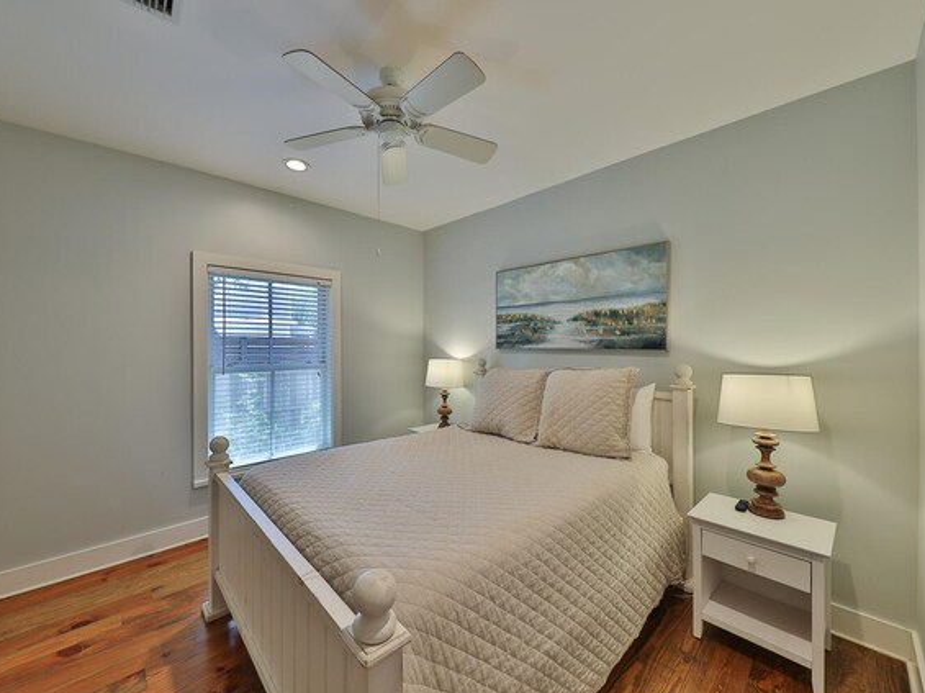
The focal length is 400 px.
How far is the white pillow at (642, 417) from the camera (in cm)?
228.5
